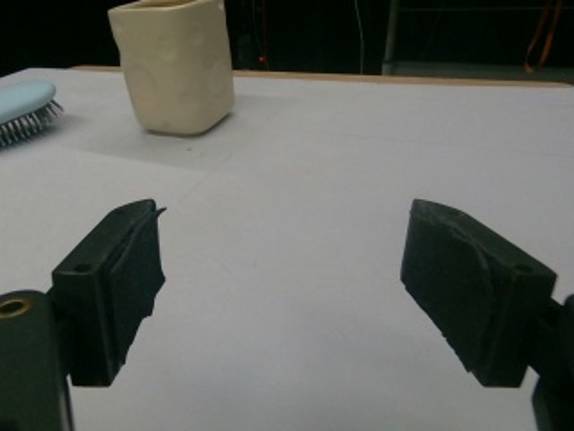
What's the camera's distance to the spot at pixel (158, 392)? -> 5.8 inches
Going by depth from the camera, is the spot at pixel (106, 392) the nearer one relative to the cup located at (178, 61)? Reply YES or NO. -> YES
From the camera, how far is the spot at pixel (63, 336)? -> 2.6 inches
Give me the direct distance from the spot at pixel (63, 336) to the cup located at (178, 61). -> 11.2 inches
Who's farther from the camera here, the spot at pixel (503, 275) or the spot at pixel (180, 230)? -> the spot at pixel (180, 230)
